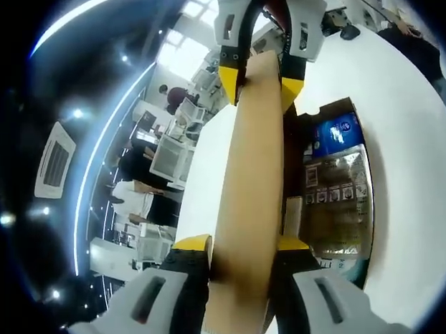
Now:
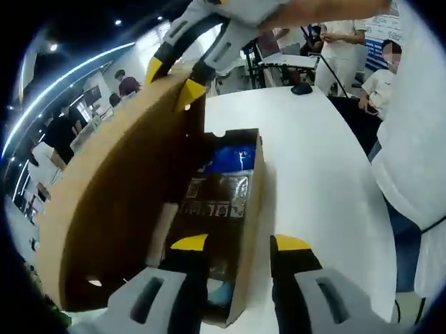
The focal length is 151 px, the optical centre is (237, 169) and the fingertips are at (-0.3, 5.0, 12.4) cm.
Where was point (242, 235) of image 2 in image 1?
[369, 213]
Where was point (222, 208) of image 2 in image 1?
[347, 191]
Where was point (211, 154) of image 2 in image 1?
[314, 134]
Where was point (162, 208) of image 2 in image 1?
[286, 206]
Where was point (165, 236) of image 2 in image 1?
[298, 232]
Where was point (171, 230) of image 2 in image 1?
[301, 224]
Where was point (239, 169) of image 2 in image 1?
[348, 145]
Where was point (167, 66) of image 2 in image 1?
[242, 71]
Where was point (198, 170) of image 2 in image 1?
[304, 154]
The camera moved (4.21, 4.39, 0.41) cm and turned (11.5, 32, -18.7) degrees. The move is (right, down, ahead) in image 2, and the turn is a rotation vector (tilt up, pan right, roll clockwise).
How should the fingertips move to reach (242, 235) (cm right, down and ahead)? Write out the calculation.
Same point in image 1: (369, 213)
Lens distortion: too large to triangulate
Estimated depth ≈ 16.3 cm
Right of the camera ≈ 0.5 cm
Down from the camera ≈ 7.8 cm
From the fingertips = (right, down, depth) - fingertips = (0.5, 7.8, 16.3) - (-0.3, 5.0, 12.4) = (0.8, 2.8, 3.9) cm
If I closed now, would that point be between the fingertips? no
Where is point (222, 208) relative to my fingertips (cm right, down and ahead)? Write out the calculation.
Same point in image 1: (347, 191)
Lens distortion: too large to triangulate
Estimated depth ≈ 19.7 cm
Right of the camera ≈ -2.0 cm
Down from the camera ≈ 5.4 cm
From the fingertips = (right, down, depth) - fingertips = (-2.0, 5.4, 19.7) - (-0.3, 5.0, 12.4) = (-1.7, 0.4, 7.3) cm
If I closed now, would that point be between the fingertips? no
